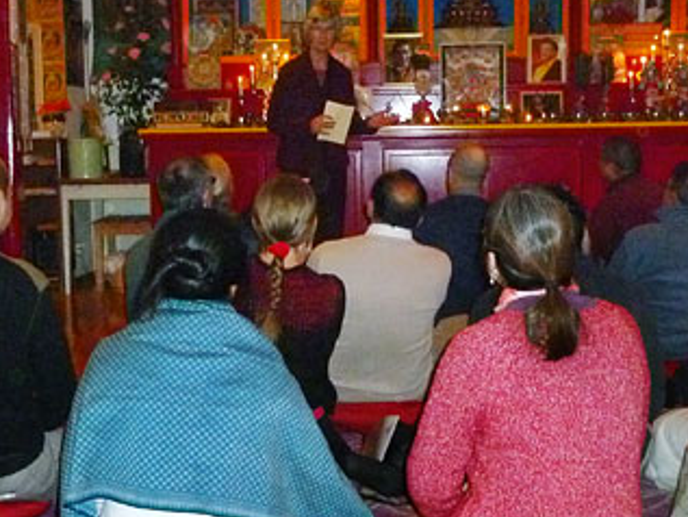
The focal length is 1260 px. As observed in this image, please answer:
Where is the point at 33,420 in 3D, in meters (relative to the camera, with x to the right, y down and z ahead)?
(-0.91, 0.48, 3.67)

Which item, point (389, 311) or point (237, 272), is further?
point (389, 311)

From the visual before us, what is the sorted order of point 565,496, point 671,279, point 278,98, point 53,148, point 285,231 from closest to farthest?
point 565,496 < point 285,231 < point 671,279 < point 278,98 < point 53,148

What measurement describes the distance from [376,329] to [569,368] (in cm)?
192

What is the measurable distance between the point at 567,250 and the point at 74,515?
126 centimetres

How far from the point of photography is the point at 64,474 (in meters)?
2.70

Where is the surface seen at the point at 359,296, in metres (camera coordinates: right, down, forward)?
(0.05, 0.13, 4.26)

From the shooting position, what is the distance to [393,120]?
8555 millimetres

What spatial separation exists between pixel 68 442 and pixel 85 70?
8.34 m

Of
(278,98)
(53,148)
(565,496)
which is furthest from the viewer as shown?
(53,148)

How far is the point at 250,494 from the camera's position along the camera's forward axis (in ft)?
8.62

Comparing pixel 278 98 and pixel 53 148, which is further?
pixel 53 148

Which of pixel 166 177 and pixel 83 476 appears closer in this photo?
pixel 83 476

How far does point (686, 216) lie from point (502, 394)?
2.71 m

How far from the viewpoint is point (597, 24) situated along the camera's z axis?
10.5 meters

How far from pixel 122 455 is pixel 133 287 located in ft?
4.81

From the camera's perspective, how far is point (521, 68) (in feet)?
34.7

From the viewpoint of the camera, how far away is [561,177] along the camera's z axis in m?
8.64

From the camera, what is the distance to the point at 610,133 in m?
8.52

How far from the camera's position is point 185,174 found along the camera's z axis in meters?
4.19

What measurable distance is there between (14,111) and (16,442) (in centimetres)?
403

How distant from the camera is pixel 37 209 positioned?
32.2 ft

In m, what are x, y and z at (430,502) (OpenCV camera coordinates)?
(0.18, 0.50, 2.57)
